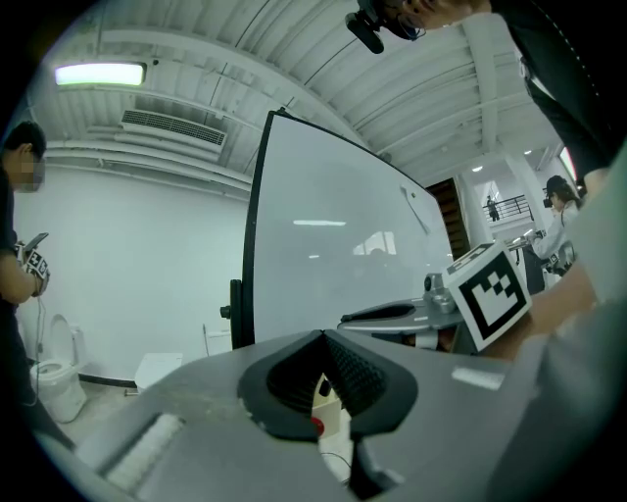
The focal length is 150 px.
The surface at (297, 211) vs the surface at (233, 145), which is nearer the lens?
the surface at (297, 211)

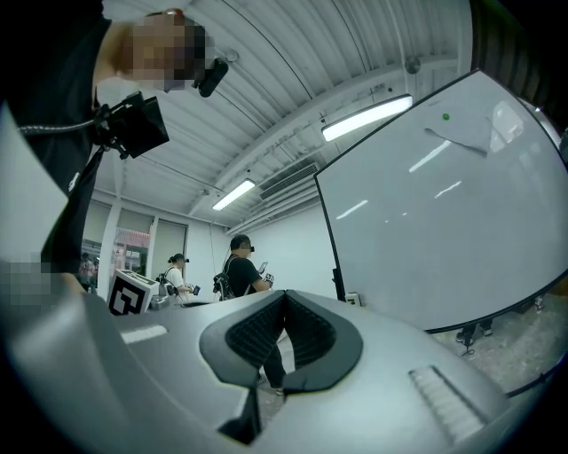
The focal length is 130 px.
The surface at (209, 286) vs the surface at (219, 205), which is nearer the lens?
the surface at (219, 205)

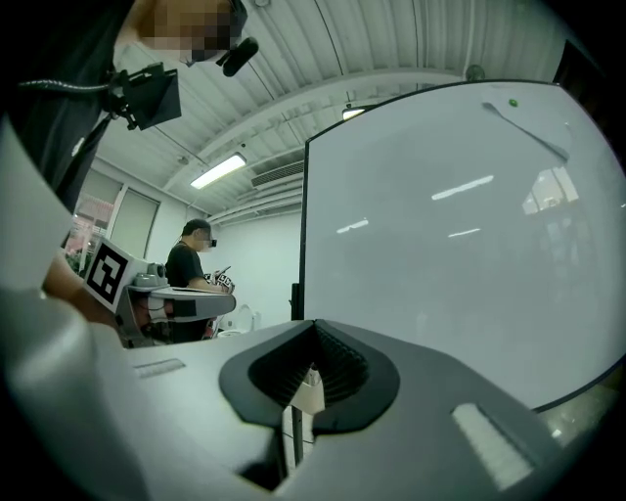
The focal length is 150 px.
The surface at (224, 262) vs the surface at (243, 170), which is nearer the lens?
the surface at (243, 170)

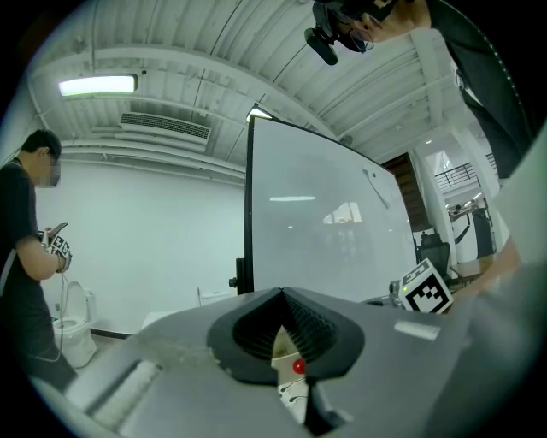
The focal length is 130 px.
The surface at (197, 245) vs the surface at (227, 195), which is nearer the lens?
the surface at (197, 245)

